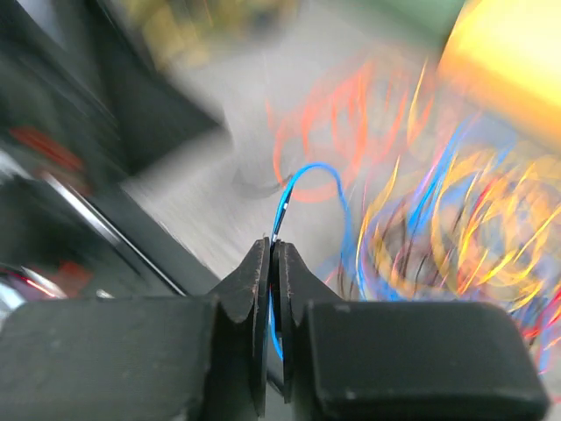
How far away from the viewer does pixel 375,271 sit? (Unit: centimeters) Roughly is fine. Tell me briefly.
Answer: From where the picture was taken, pixel 375,271 is about 36cm away.
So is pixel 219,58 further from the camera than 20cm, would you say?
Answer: Yes
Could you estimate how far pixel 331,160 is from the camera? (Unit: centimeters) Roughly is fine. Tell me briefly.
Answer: The range from the camera to pixel 331,160 is 40cm.
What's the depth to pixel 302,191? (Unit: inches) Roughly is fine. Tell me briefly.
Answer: Along the camera's viewing axis, pixel 302,191 is 15in out.
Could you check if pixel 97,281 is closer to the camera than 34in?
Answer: Yes
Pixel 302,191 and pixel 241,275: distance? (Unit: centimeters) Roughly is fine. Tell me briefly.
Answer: Taking depth into account, pixel 302,191 and pixel 241,275 are 30cm apart.
